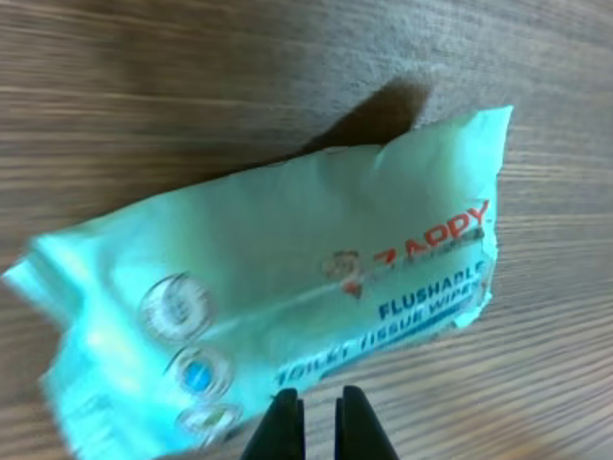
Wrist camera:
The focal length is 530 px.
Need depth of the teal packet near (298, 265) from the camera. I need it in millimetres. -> I'd say 119 mm.
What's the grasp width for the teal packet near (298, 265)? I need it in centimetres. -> Around 5.1 cm across.
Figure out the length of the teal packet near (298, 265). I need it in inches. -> I'd put the teal packet near (298, 265) at 4.5 in.
